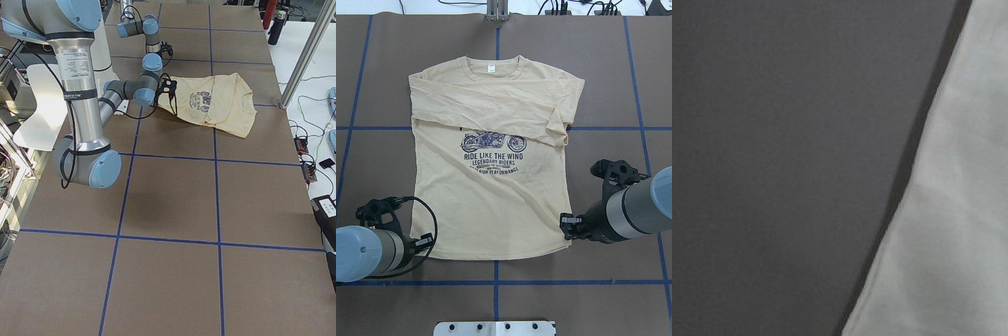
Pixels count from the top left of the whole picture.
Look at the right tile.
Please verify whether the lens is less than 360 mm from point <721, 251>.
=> Yes
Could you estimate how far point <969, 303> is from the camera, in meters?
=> 0.160
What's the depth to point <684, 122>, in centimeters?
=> 15.9
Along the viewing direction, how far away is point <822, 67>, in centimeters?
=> 16.4
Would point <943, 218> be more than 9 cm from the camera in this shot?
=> Yes
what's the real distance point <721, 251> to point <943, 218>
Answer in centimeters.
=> 6.7
